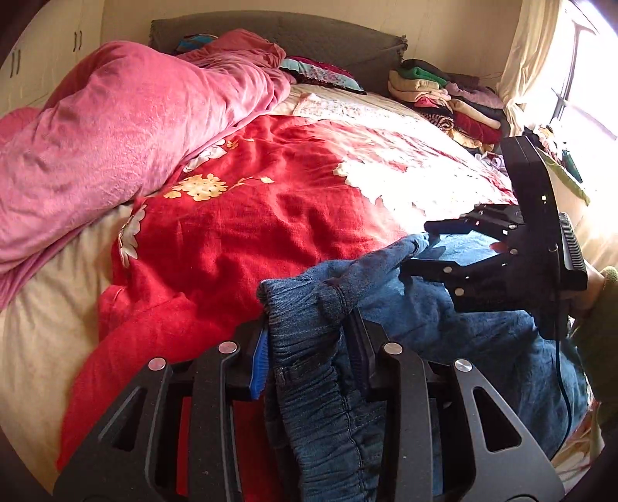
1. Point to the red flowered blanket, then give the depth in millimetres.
(x=251, y=216), 198 mm
